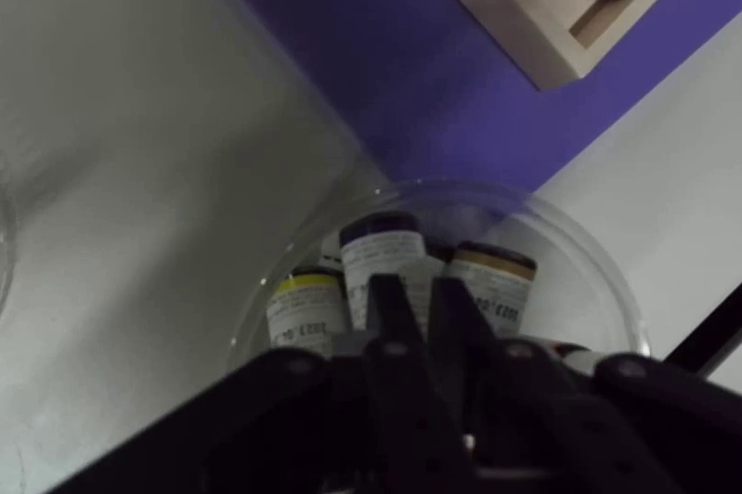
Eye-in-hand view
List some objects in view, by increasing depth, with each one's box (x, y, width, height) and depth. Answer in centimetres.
small labeled vial: [339, 212, 92, 121]; 18.5 cm
small labeled vial: [445, 241, 93, 97]; 18.8 cm
small labeled vial: [267, 266, 81, 92]; 18.9 cm

